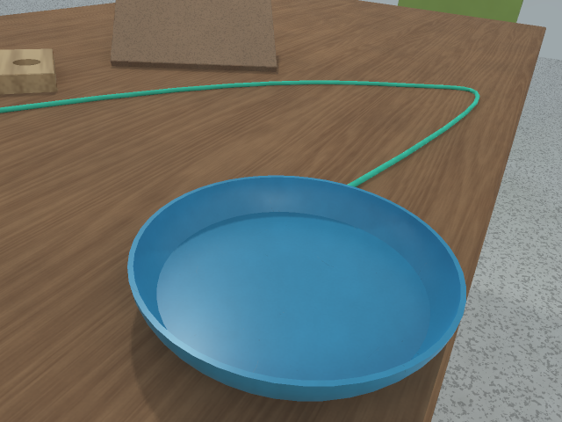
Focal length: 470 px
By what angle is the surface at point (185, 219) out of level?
Approximately 62 deg
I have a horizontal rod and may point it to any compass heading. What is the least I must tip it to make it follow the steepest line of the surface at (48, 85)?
Approximately 90 deg
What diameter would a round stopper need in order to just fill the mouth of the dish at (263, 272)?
Approximately 10.5 centimeters
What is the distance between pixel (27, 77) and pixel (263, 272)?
Approximately 24.7 centimeters
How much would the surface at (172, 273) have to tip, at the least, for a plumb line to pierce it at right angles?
Approximately 0 deg
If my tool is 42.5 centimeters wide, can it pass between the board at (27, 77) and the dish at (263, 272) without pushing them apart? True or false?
False
